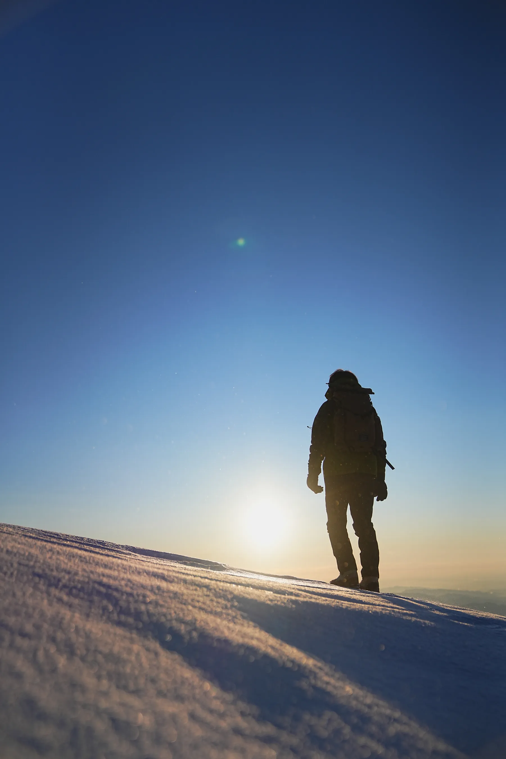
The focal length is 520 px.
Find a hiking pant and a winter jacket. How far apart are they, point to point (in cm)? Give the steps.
Hiking pant: at (360, 522), depth ≈ 408.7 cm
Winter jacket: at (341, 455), depth ≈ 421.3 cm
Gap in the image plane ≈ 52.5 cm
Depth gap = 421.3 - 408.7 = 12.6 cm
Straight-line distance = √(gap in the image plane² + depth gap²) = √(52.5² + 12.6²) = 54.0 cm
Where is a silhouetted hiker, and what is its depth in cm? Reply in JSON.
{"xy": [350, 474], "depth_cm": 416.9}
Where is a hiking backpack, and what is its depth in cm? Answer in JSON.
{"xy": [354, 422], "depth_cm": 425.4}
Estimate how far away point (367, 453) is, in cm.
419.7
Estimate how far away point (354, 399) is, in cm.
434.9
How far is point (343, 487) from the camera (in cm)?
417.8
